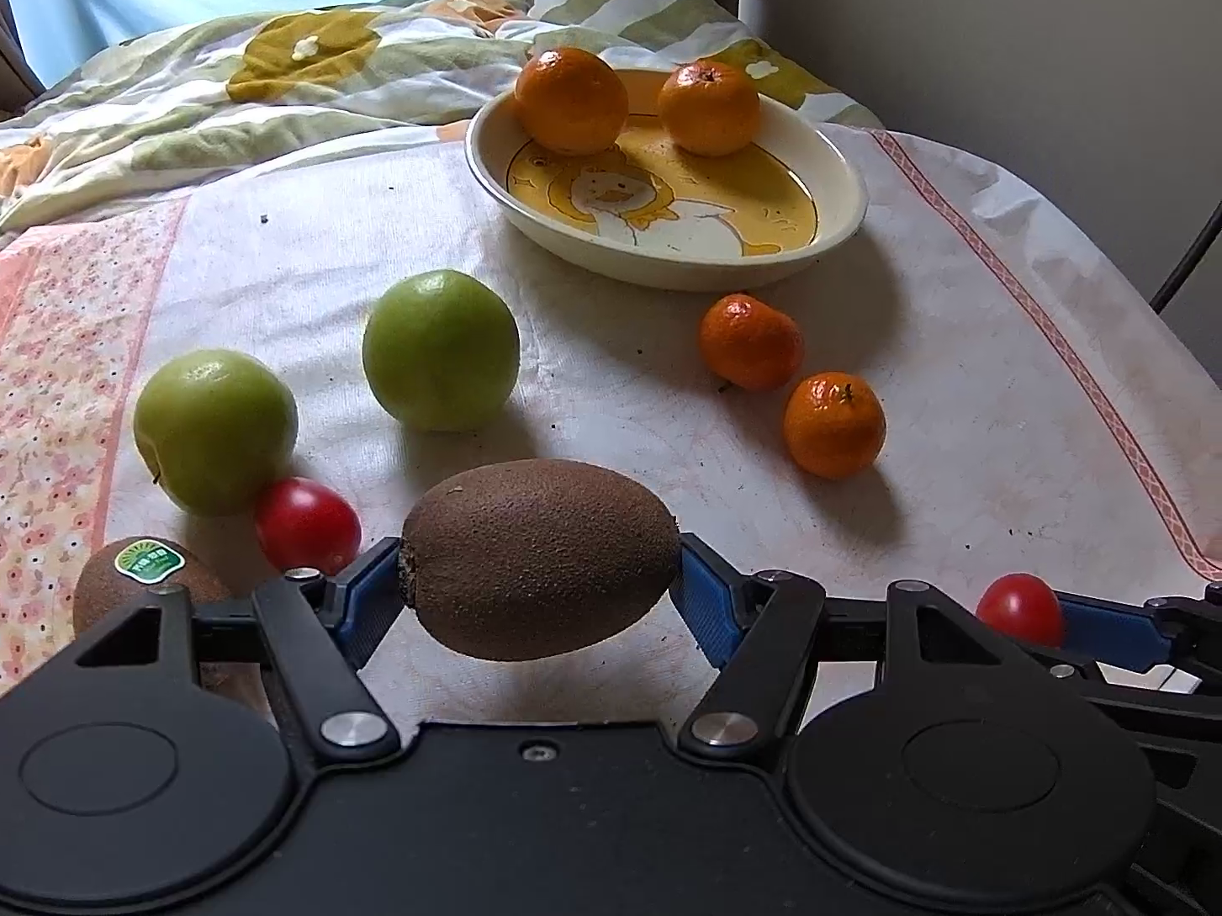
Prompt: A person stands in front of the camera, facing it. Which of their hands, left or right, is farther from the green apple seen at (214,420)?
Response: left

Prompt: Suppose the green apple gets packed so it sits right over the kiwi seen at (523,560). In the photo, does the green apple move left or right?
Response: right

